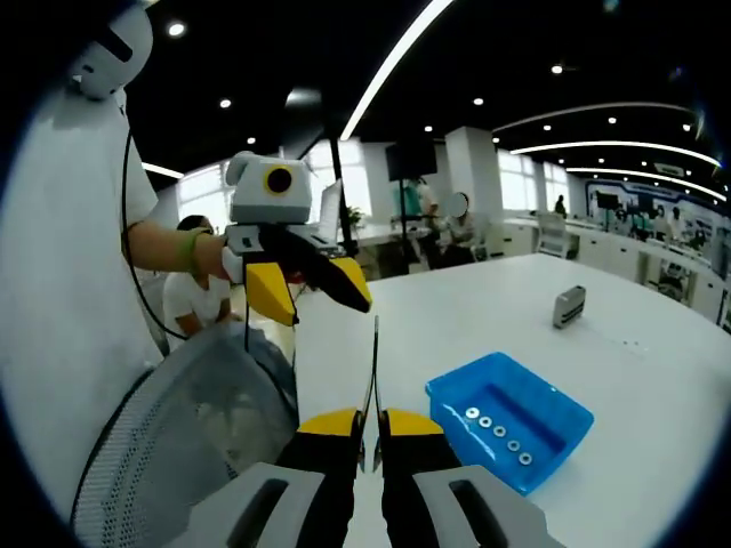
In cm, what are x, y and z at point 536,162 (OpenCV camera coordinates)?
(440.0, -343.0, 451.5)

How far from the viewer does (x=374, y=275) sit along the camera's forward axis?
3.232m

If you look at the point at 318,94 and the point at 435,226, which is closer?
the point at 318,94

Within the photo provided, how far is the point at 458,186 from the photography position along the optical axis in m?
3.922

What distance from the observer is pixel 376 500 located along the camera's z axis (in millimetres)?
162

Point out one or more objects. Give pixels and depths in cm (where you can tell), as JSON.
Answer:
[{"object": "container", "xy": [537, 400], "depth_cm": 20.9}, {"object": "tweezers", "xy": [374, 383]}]

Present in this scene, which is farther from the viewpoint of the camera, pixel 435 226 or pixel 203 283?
pixel 435 226

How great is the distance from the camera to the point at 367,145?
4.015 metres

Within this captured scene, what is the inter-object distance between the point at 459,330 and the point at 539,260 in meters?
0.742

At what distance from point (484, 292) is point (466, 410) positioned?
42.6 centimetres

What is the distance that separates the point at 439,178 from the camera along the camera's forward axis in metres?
4.345

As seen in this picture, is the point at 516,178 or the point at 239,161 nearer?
the point at 239,161

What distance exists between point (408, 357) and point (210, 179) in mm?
4835

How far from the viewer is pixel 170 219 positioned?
3350mm

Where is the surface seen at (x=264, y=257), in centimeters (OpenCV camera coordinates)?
(-7.4, -2.5, 15.9)

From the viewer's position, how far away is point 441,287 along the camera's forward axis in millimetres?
684

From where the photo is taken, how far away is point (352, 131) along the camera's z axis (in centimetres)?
377.3

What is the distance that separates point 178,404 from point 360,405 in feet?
0.724
